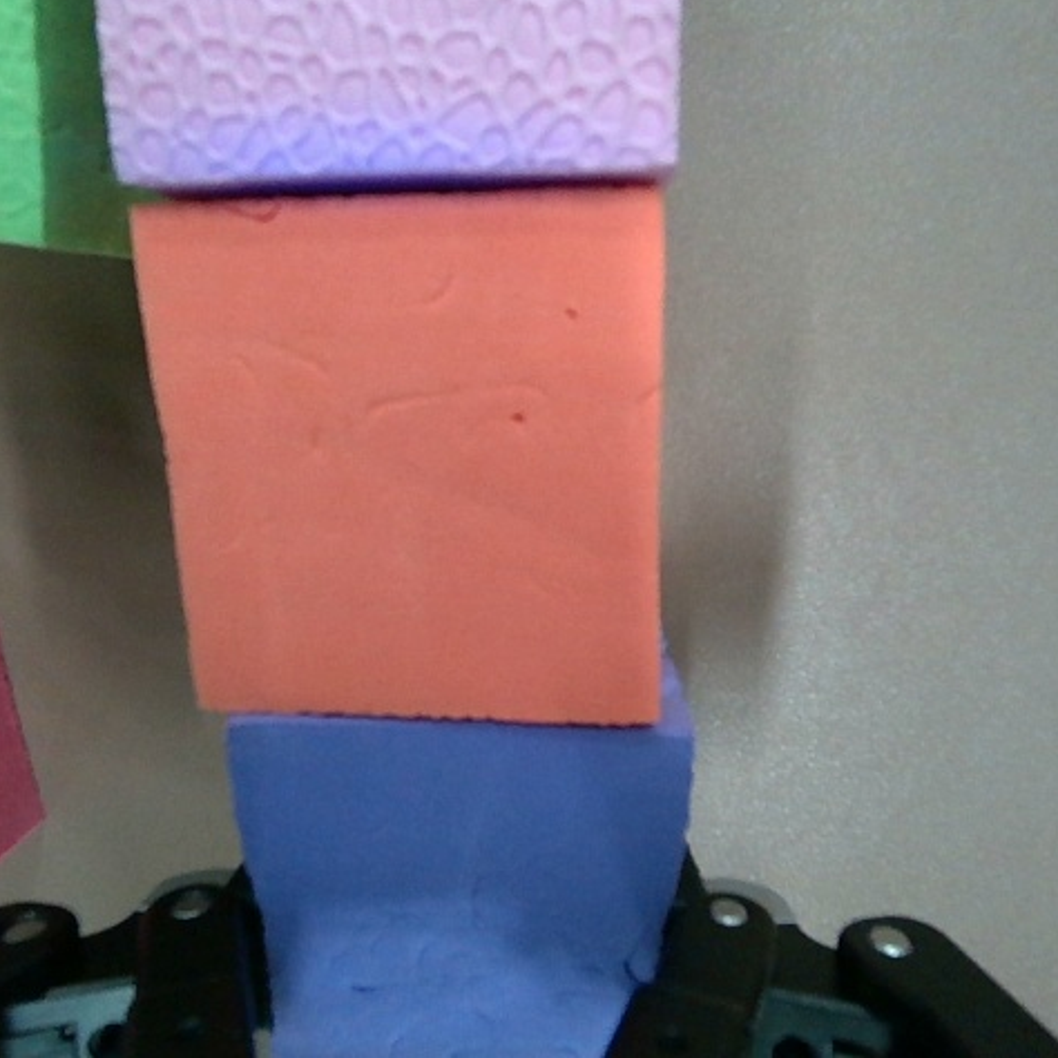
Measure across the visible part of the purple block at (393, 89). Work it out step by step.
Real size ≈ 5.6 cm
Endpoints: (106, 89), (677, 89)
Size in pixels = 677 - 106 = 571 px
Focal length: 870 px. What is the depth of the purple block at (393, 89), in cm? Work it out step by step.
Distance from the camera = focal length × real size / size in pixels = 870 × 5.6 / 571 = 8.5 cm
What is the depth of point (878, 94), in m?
0.137
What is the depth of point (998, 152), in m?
0.137
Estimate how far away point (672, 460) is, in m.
0.154
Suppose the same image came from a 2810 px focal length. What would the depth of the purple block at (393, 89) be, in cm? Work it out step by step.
Distance from the camera = focal length × real size / size in pixels = 2810 × 5.6 / 571 = 27.6 cm
